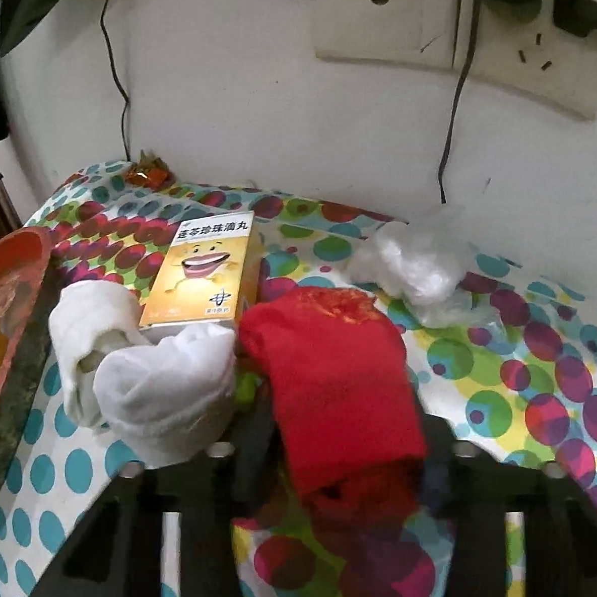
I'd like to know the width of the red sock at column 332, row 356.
4.1 centimetres.
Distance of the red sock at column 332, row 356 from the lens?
9.8 centimetres.
